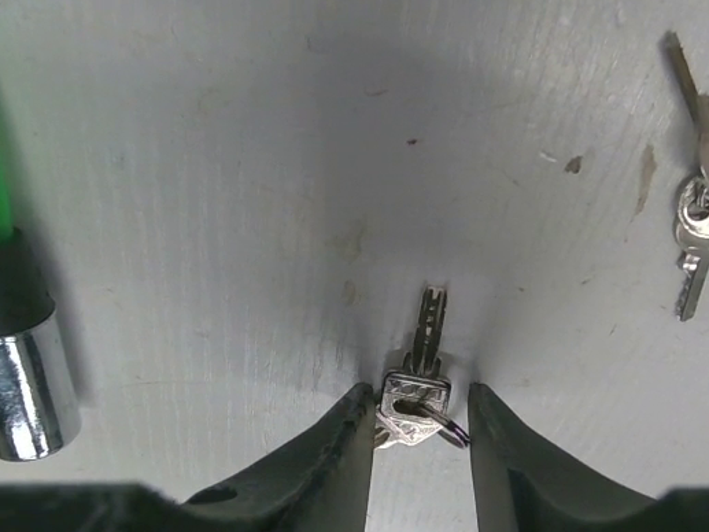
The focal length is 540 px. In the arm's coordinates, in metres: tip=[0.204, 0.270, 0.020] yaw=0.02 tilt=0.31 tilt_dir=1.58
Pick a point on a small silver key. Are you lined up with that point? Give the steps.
Small silver key: at (412, 385)
Spot straight below the gripper: (422, 394)
Offset right in the picture ~ -0.003 m
Offset up in the picture ~ 0.003 m
Picture right, in the arm's axes = (cos(yaw), sin(yaw)) = (cos(0.02), sin(0.02)) = (1.000, 0.020)
Picture up, in the arm's axes = (-sin(yaw), cos(yaw)) = (-0.020, 1.000)
Move = offset right * picture right + offset up * picture up = -0.003 * (1.000, 0.020) + 0.003 * (-0.020, 1.000) = (-0.003, 0.003) m
New position = tip + move = (0.204, 0.270) + (-0.003, 0.003) = (0.201, 0.273) m
Distance to move = sqrt((-0.003)**2 + 0.003**2) = 0.004 m
Lined up (within 0.02 m)? 0.004 < 0.02, so yes
